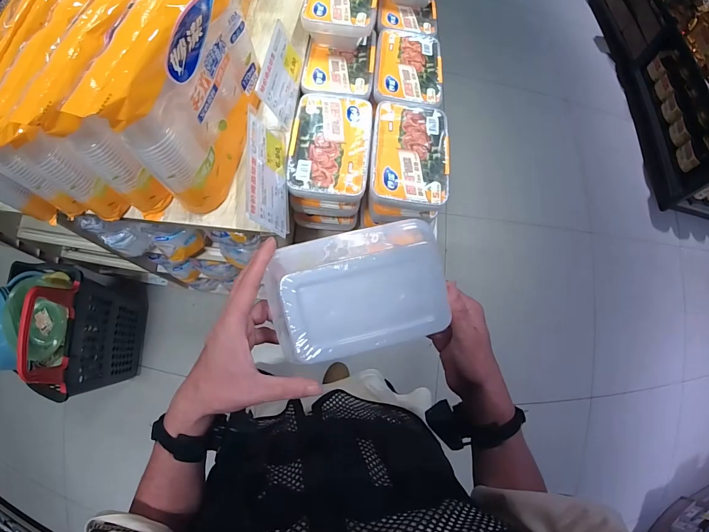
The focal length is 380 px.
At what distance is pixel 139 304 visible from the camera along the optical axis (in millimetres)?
1242

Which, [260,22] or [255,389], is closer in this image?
[255,389]

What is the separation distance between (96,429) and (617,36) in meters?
3.825

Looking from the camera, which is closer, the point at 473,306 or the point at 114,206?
the point at 473,306

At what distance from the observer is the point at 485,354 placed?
1.168 ft

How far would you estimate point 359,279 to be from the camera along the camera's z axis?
0.311 metres

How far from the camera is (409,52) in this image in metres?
0.599

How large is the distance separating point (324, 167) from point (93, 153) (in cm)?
31.8

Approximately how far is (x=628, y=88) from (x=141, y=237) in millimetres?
2797

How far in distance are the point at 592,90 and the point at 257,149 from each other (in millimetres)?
2276

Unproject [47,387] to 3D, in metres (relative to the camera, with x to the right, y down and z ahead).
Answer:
(-0.829, 0.363, 0.759)

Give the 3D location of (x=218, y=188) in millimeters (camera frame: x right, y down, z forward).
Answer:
(-182, -102, 482)

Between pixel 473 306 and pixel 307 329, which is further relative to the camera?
pixel 473 306

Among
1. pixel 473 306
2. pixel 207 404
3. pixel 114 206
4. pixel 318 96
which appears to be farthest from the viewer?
pixel 318 96

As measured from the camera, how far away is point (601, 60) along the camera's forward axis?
189.0 centimetres

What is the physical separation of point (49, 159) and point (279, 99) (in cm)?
33.0

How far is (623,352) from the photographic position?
1720mm

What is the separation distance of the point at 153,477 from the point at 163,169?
33.7 cm

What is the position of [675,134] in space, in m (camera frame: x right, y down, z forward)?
(1.900, -0.691, 1.538)

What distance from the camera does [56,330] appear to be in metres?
0.762

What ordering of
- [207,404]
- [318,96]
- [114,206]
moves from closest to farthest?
1. [207,404]
2. [114,206]
3. [318,96]

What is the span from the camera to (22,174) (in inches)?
13.34

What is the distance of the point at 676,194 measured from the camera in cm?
160.9
